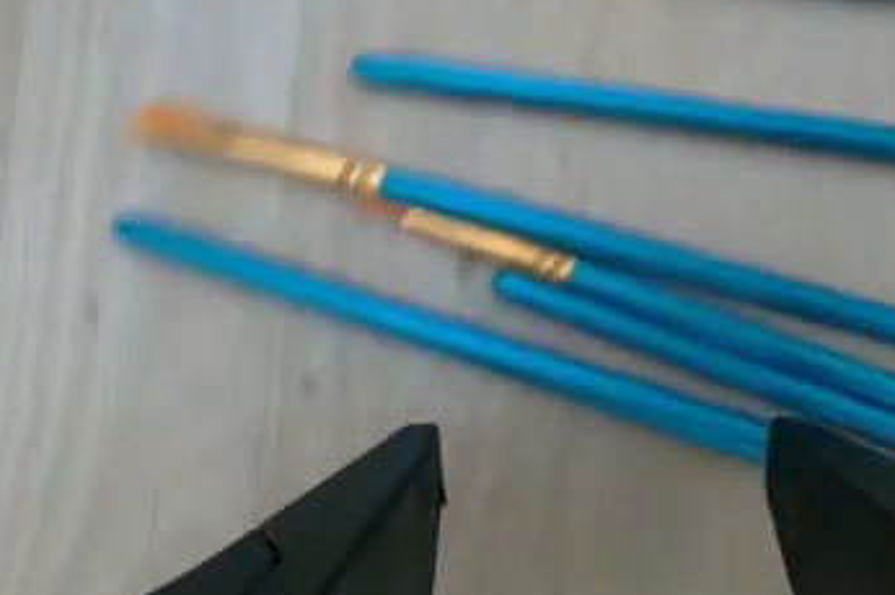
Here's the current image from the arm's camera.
Do I correct left or right to get aligned with the gold ferrule at (x=503, y=249)? Answer in a sentence.
=> In this image, the gold ferrule at (x=503, y=249) sits on the gripper's left.
How far to go forward till I'm level with the gold ferrule at (x=503, y=249)? Round it. Answer in a sentence.
=> The approach depth from the fingertips to the gold ferrule at (x=503, y=249) is about 1 inch.
